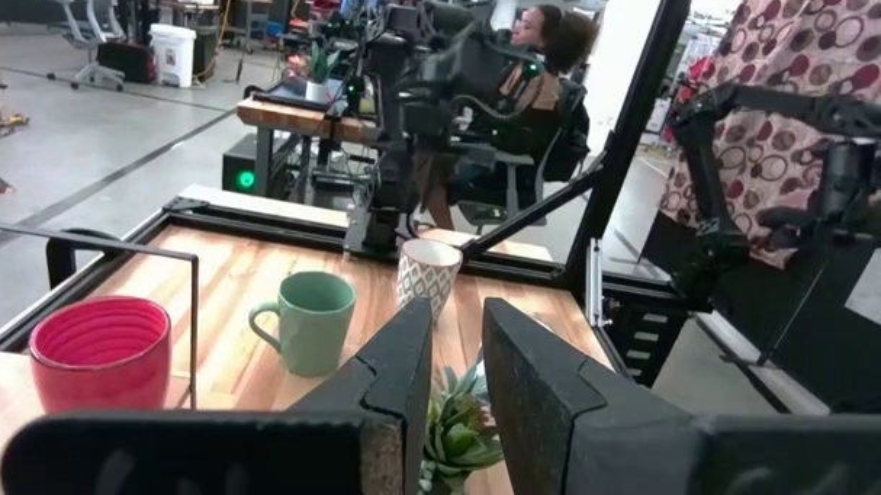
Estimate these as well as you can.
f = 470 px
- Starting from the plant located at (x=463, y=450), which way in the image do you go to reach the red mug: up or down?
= up
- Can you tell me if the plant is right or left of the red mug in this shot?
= right
